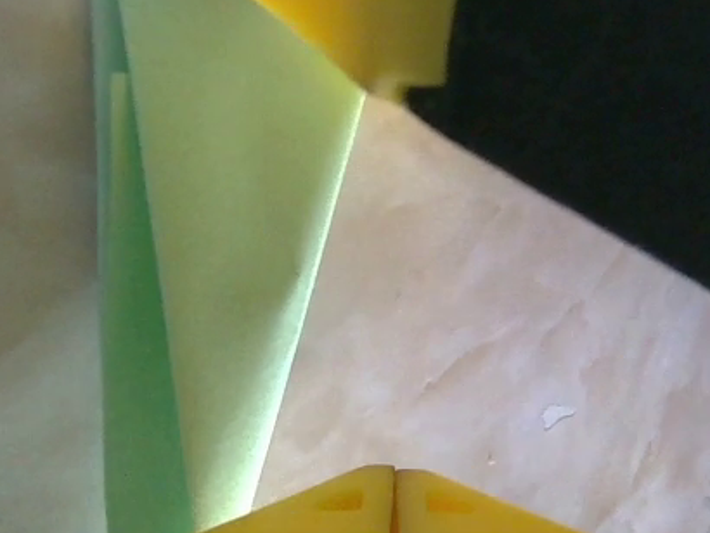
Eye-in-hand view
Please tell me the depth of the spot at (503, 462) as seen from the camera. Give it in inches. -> Approx. 6.4 in
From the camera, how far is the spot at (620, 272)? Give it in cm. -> Approx. 17.6 cm
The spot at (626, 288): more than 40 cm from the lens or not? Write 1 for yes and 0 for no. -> 0
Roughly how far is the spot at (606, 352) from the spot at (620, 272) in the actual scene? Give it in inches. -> Approx. 0.9 in
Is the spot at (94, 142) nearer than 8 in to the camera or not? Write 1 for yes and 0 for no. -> 1
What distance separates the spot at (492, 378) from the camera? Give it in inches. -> Approx. 5.9 in
